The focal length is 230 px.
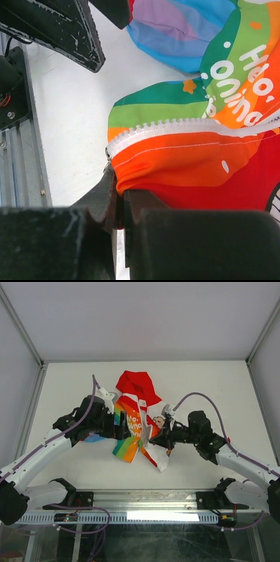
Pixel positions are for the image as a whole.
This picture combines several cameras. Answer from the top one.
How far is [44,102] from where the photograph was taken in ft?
1.305

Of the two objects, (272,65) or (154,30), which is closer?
(272,65)

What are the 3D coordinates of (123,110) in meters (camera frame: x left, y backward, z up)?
(0.022, -0.309, 0.040)

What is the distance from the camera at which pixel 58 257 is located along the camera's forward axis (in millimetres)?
29

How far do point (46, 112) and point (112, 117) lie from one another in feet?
0.477

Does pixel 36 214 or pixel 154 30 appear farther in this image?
pixel 154 30

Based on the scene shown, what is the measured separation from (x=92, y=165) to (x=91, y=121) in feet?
0.239

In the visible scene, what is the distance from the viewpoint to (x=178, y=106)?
292 mm

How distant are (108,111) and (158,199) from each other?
0.276m

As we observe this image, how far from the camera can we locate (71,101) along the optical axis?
1.243 feet

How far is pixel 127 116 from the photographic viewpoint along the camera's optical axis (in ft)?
1.004

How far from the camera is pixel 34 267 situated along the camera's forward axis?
28 mm

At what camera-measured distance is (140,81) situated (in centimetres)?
35.6

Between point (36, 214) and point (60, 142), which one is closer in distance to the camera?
point (36, 214)

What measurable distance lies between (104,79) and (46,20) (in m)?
0.242

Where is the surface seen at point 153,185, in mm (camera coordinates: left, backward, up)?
(-6, -102, -20)

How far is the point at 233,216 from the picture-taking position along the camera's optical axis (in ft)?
0.114
